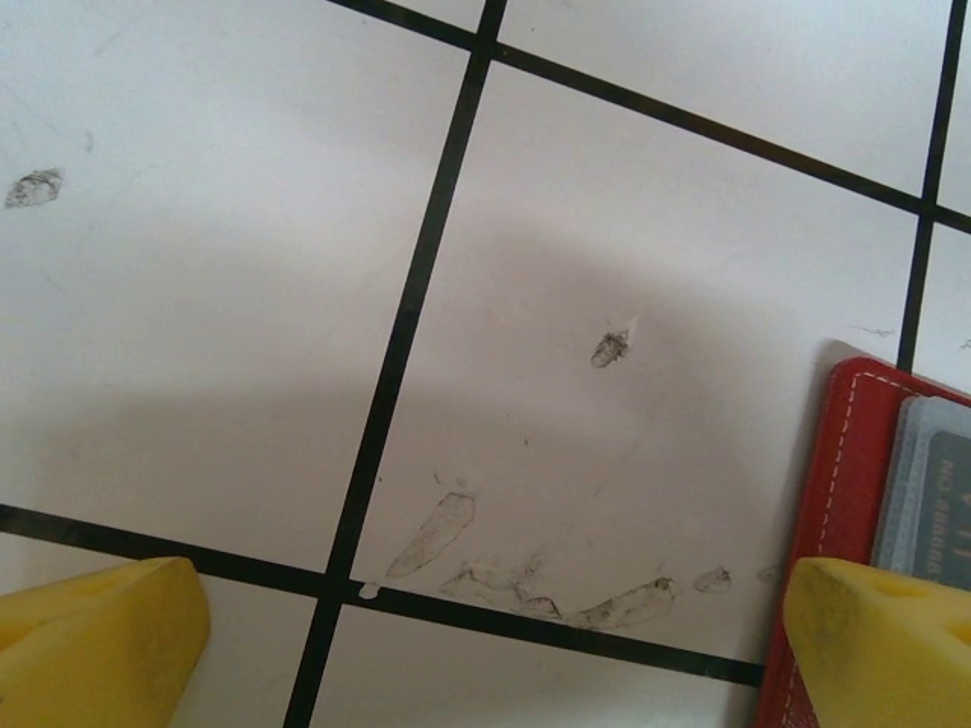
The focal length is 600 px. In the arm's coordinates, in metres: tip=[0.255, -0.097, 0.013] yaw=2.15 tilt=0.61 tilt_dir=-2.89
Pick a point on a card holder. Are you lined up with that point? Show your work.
Card holder: pixel (848, 493)
Where the gripper would land if lowered vertically: (480, 573)
Error right in the image ≈ 0.072 m
Error up in the image ≈ 0.013 m
Image right, in the arm's axes = (cos(yaw), sin(yaw)) = (cos(2.15), sin(2.15)) = (-0.547, 0.837)
Image up, in the arm's axes = (-sin(yaw), cos(yaw)) = (-0.837, -0.547)
Move = error right × image right + error up × image up = 0.072 × (-0.547, 0.837) + 0.013 × (-0.837, -0.547) = (-0.050, 0.053) m
Target = tip + move = (0.255, -0.097) + (-0.050, 0.053) = (0.205, -0.044) m
Length of the move = √((-0.050)² + 0.053²) = 0.073 m
Lined up (within 0.02 m)? 0.073 ≥ 0.02, so no
